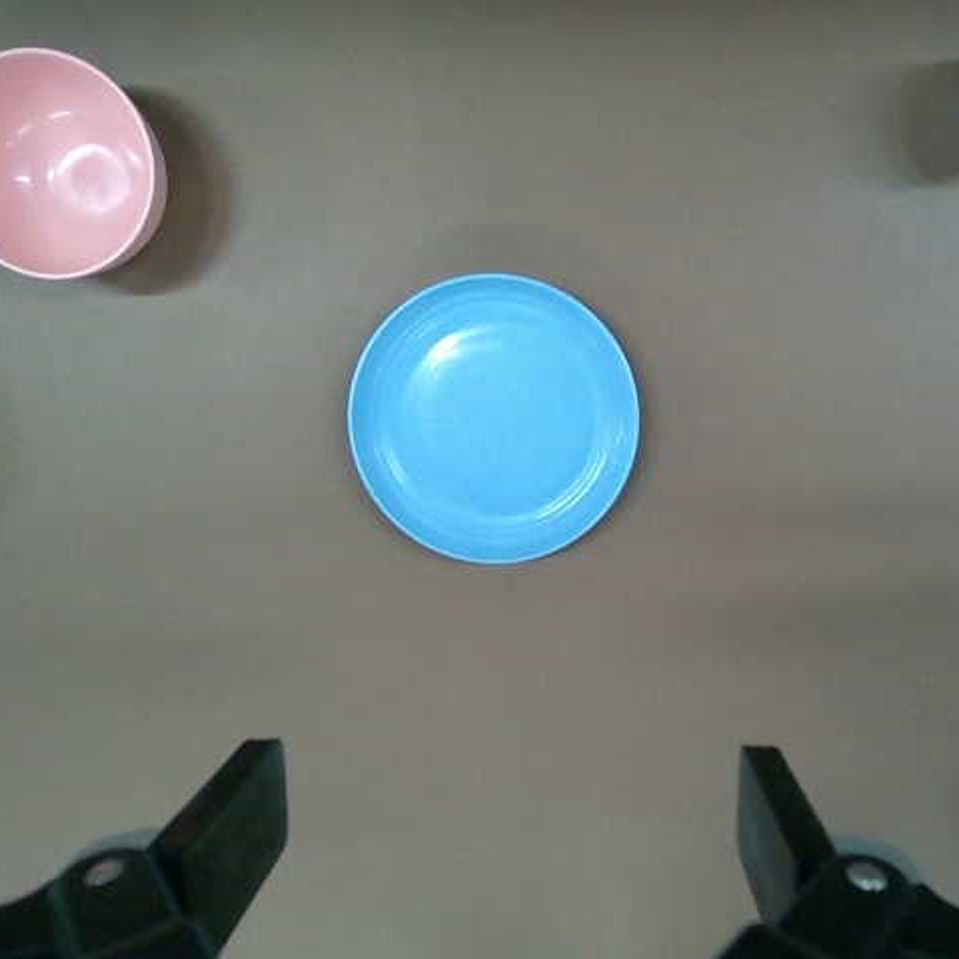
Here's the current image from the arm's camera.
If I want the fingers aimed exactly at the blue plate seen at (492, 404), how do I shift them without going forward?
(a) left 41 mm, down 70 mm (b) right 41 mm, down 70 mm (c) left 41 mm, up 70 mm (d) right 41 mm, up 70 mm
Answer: c
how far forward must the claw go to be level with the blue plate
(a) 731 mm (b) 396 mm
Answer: b
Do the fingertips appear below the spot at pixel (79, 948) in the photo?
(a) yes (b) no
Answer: b
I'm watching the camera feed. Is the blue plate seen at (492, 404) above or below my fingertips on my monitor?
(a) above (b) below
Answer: a
